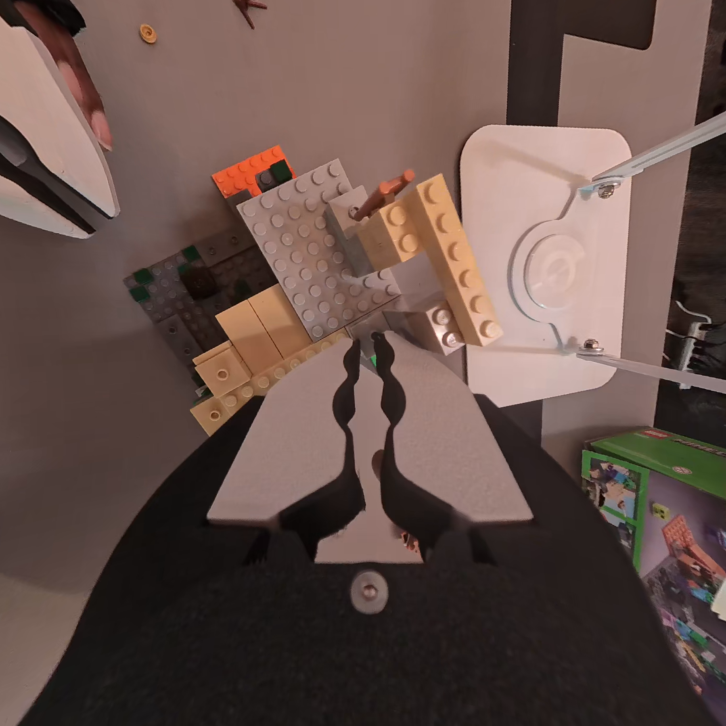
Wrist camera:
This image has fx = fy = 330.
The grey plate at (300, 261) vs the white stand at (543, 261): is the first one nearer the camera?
yes
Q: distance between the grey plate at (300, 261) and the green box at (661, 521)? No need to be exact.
35 cm
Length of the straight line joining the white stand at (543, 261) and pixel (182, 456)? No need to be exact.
32 cm
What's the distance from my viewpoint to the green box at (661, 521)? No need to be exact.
27 cm
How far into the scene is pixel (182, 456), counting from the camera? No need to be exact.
24 cm
